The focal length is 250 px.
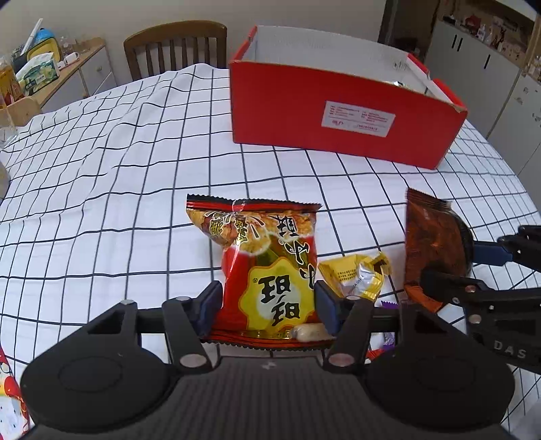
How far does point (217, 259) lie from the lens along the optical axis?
8.28 inches

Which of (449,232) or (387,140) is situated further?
(387,140)

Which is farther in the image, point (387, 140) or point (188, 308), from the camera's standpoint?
point (387, 140)

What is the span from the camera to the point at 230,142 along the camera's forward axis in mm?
298

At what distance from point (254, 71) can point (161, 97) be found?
0.22 metres

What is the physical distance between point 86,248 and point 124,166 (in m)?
0.12

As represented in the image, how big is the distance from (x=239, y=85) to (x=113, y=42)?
101.7cm

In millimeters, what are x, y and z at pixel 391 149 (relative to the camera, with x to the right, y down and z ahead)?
(154, -95, 278)

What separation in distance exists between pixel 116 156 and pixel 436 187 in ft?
1.38

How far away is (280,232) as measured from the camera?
0.496ft

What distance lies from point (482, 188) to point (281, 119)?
0.33 meters

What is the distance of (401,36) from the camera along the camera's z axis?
1967mm

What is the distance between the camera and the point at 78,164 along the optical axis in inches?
10.82

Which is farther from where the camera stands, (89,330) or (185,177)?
(185,177)

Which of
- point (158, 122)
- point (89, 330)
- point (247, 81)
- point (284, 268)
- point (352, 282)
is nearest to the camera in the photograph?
point (89, 330)

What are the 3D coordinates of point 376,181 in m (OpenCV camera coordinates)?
(0.127, -0.051, 0.272)

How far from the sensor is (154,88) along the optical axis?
0.38 meters

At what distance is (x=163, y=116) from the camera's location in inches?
13.16

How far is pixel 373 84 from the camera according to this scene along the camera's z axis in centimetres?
20.6

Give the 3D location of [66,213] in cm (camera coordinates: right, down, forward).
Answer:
(-23.7, -1.4, 22.8)

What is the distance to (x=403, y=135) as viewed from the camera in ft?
0.84

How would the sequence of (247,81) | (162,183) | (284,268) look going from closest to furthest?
(284,268) < (247,81) < (162,183)

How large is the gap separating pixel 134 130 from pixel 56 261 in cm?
21.3
